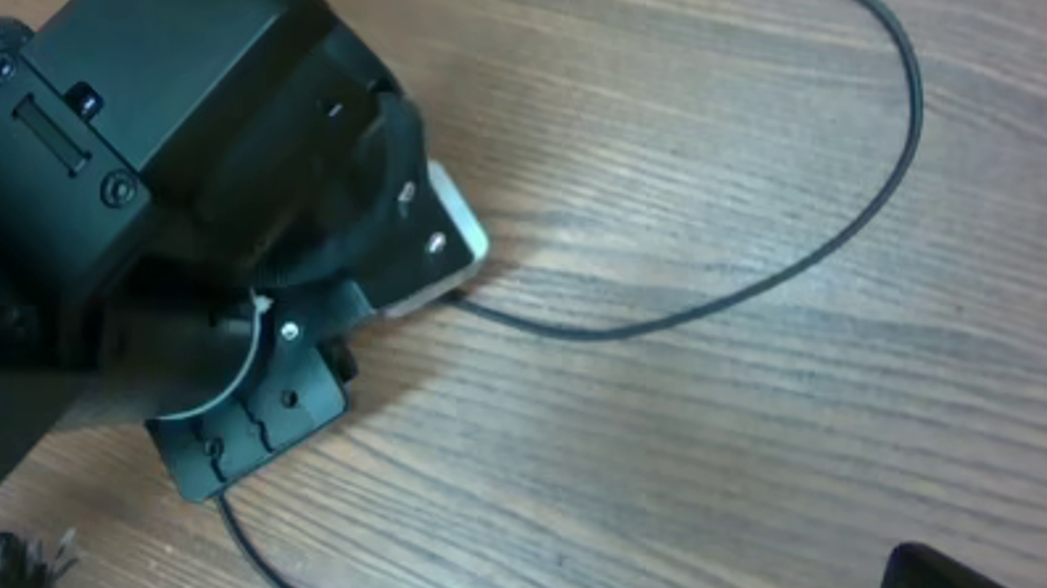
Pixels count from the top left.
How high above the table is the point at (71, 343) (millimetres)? around 219 mm
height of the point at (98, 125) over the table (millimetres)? around 222 mm
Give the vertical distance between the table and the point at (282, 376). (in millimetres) around 102 mm
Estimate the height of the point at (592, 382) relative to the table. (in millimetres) around 0 mm
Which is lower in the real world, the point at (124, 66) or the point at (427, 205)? the point at (427, 205)
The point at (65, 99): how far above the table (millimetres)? around 222 mm
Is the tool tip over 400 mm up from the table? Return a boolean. false
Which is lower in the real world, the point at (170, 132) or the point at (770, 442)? the point at (770, 442)
